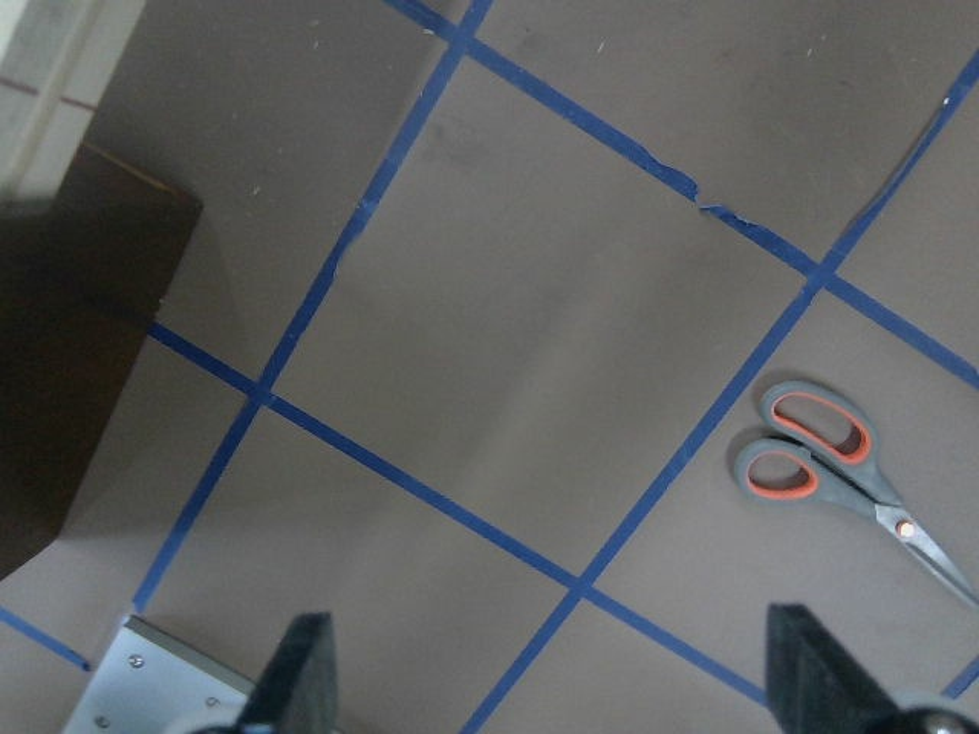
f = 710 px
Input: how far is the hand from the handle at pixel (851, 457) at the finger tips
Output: roughly 0.325m
